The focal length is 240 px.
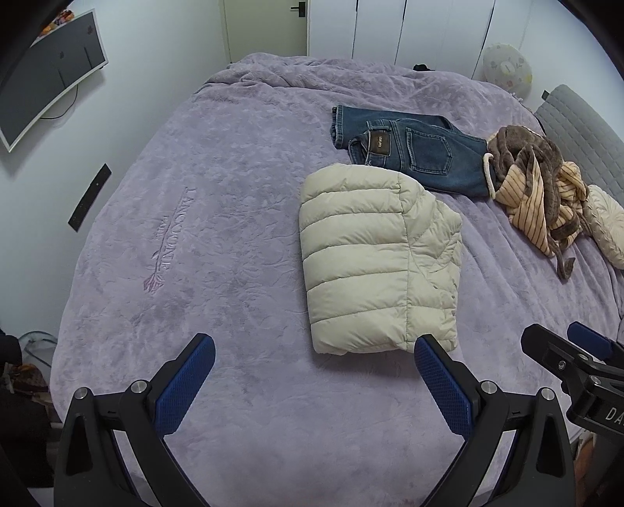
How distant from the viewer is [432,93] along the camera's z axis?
26.48 inches

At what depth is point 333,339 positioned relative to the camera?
0.950 feet

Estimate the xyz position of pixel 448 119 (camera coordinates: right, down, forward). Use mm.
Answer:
(483, -526, 646)

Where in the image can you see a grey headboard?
[577, 124]

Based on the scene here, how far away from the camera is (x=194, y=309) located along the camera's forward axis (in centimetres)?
36.5

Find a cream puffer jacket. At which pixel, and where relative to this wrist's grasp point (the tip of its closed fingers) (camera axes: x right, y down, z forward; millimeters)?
(374, 261), offset (81, -40, 184)

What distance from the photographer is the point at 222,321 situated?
0.358 meters

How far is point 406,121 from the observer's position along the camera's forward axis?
0.519 meters

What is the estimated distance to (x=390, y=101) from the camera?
2.402 feet

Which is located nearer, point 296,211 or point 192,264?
point 192,264

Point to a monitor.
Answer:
(46, 74)

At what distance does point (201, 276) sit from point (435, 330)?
376mm

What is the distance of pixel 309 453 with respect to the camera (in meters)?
0.269

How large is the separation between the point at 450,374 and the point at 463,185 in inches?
23.71

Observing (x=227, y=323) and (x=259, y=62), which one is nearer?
(x=227, y=323)

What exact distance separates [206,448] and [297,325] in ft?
0.836

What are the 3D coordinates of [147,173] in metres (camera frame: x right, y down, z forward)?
(-0.456, -0.251, 0.508)

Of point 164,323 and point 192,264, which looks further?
point 192,264

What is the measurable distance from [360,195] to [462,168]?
393mm

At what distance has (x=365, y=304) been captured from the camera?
29.1 centimetres

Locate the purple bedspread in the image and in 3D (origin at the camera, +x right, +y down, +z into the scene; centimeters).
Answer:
[218, 233], at (-18.0, -6.0, 42.9)

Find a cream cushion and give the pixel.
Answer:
(604, 230)
